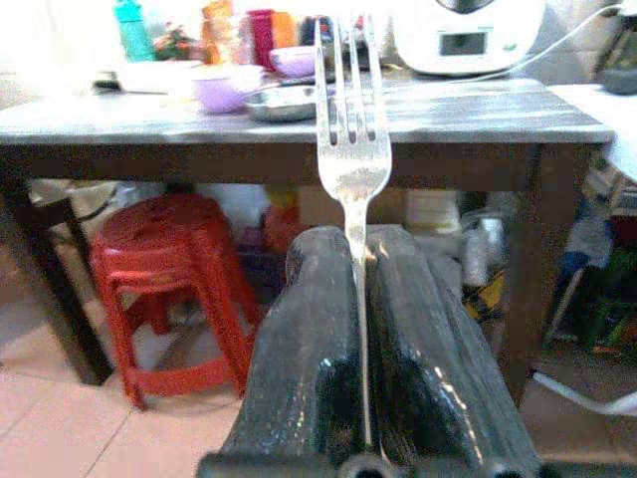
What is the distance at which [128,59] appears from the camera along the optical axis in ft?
3.68

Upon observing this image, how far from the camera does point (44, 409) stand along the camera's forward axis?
1058 millimetres

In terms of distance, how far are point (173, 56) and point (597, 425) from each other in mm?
1397

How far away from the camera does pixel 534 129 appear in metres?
0.50

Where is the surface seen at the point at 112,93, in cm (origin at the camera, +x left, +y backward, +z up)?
(51.9, -101.4, 35.6)

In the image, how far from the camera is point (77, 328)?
1.02m

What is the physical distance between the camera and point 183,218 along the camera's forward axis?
0.93 metres

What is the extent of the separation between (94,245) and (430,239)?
2.735 ft

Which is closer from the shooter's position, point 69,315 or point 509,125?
point 509,125

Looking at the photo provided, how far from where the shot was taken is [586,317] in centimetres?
100.2

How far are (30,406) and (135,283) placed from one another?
0.55m

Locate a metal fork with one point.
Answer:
(351, 119)

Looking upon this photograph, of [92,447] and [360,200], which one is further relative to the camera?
[92,447]

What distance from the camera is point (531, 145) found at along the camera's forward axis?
530 millimetres

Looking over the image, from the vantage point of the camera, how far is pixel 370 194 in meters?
0.11

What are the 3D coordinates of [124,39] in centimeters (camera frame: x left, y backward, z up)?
(52.6, -109.0, 52.9)

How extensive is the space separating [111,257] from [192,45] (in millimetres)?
645

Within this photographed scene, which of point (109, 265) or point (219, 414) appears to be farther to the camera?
point (219, 414)
